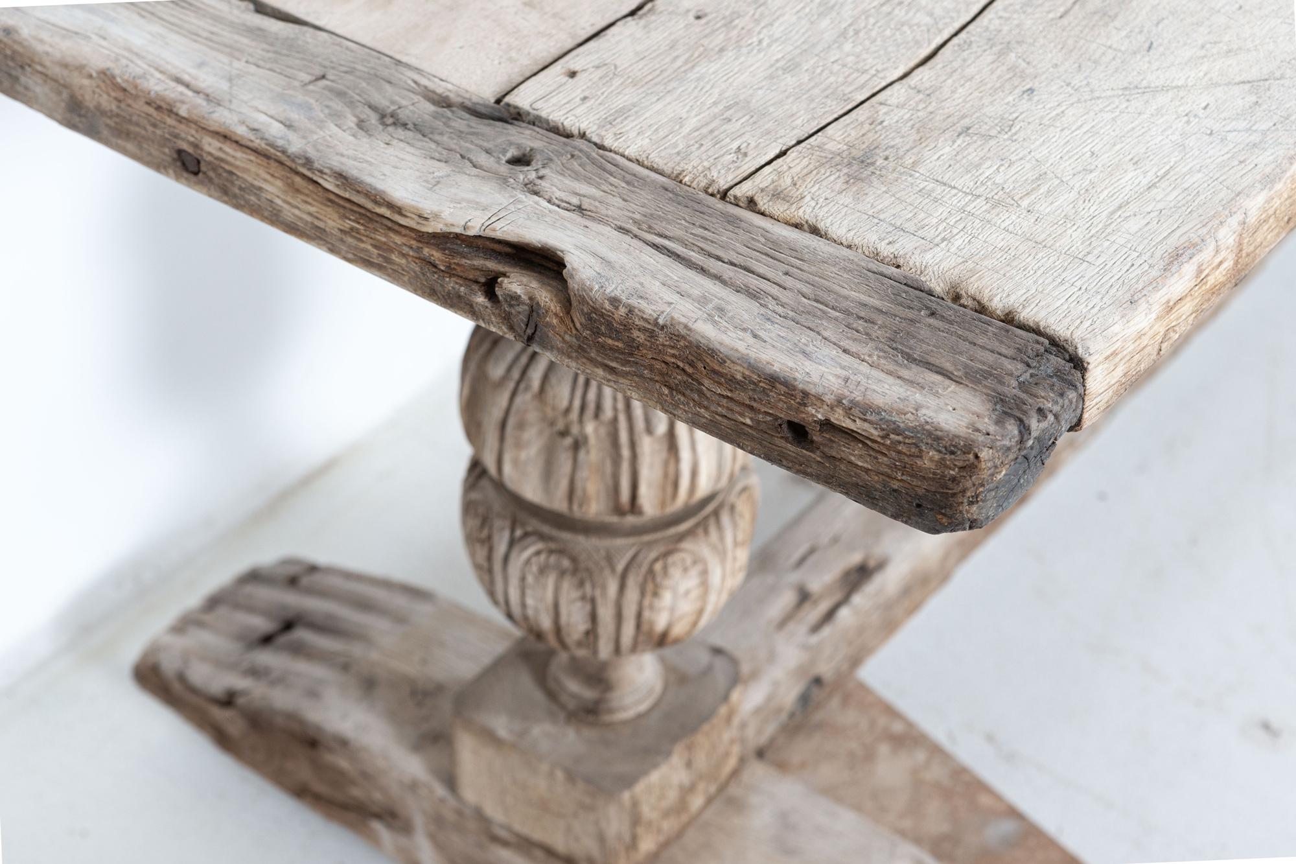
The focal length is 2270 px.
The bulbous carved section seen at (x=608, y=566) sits 135.5 centimetres from the camera.
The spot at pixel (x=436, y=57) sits 122.5 centimetres from the camera.
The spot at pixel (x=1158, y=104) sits 118.5 centimetres from the camera.
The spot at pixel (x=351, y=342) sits 183.8 centimetres from the camera.
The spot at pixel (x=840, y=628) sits 158.6 centimetres from the camera.
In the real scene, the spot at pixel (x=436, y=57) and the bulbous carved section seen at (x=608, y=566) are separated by 32.4 centimetres, point to point.
